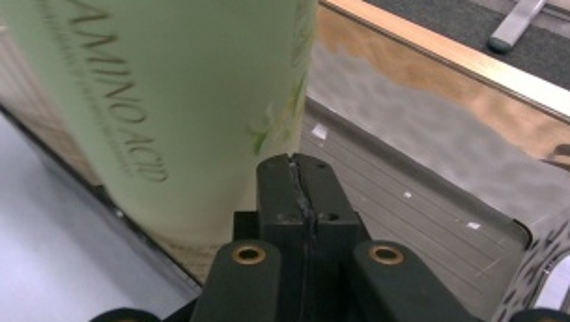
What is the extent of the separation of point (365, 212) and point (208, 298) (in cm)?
18.4

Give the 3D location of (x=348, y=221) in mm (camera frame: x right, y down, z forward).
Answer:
(12, 12, 80)

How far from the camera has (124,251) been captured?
0.215 meters

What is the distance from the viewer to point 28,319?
194mm

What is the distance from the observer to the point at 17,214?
22.4 centimetres

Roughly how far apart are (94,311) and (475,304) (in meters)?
0.192

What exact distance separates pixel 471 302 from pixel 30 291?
227mm

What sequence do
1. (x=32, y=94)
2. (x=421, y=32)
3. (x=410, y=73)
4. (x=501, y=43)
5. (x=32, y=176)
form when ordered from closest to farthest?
(x=32, y=94) → (x=410, y=73) → (x=32, y=176) → (x=421, y=32) → (x=501, y=43)

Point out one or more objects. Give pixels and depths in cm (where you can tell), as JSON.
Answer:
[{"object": "green bottle", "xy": [159, 81]}, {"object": "metal tray", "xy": [458, 221], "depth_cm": 23.4}]

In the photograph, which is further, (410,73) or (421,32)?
(421,32)

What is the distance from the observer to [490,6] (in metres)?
1.381

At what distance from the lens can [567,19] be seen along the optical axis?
1.346 meters

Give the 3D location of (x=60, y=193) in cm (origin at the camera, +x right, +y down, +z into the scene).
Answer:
(-13.4, 2.0, 23.3)

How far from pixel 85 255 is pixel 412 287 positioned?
0.199 metres

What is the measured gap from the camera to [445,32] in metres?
1.309

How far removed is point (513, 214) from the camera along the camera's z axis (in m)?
0.232

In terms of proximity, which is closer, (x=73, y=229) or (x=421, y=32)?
(x=73, y=229)

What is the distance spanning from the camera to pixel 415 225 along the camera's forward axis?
23.1cm
